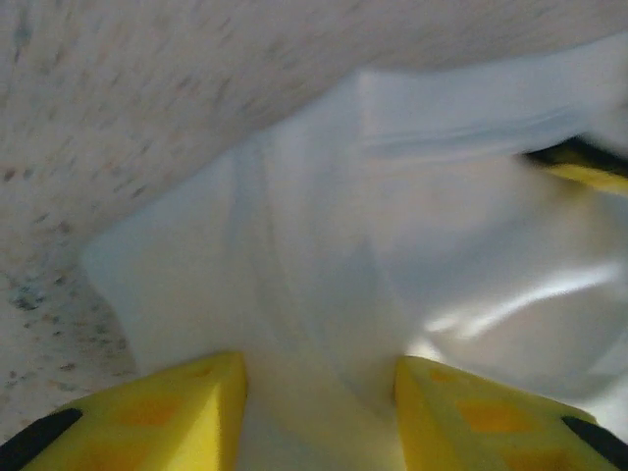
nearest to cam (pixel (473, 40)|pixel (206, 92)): pixel (206, 92)
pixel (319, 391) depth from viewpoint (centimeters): 11.7
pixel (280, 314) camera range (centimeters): 11.8
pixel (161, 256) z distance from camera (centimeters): 11.5
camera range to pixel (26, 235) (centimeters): 10.2
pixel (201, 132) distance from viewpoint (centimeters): 12.6
